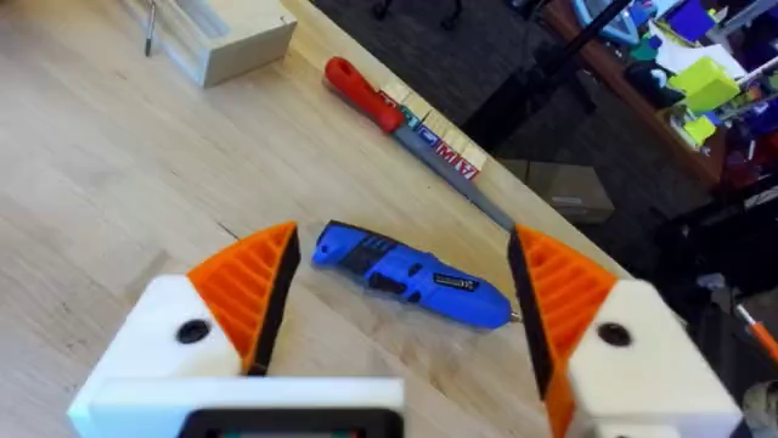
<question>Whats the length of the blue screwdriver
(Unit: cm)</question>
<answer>19.8</answer>
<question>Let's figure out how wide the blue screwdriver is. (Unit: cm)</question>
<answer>4.9</answer>
